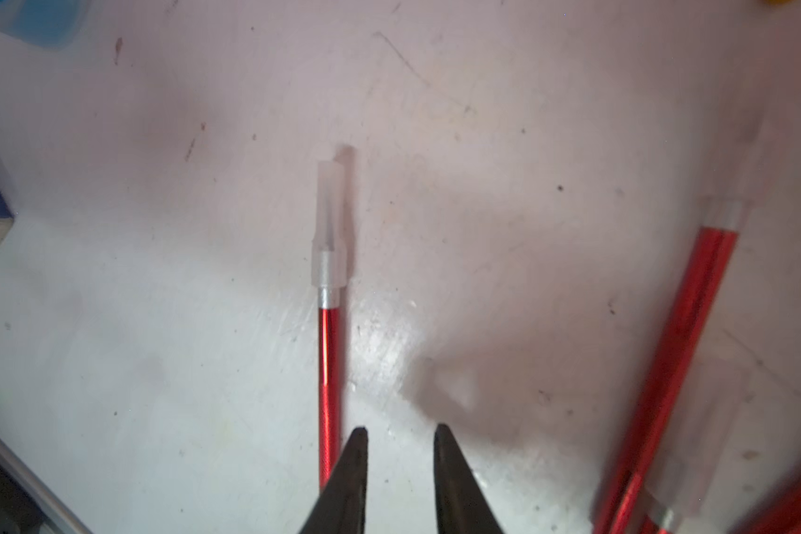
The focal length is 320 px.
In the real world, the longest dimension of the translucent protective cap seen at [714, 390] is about 0.046 m.
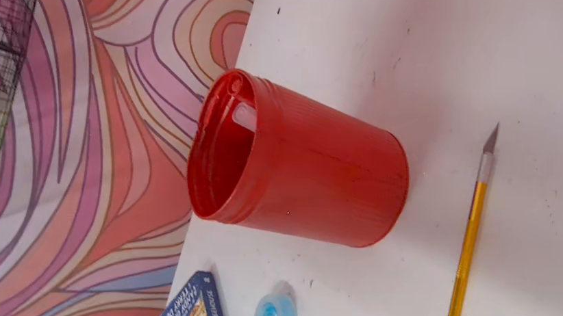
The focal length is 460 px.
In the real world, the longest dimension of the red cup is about 0.178 m.
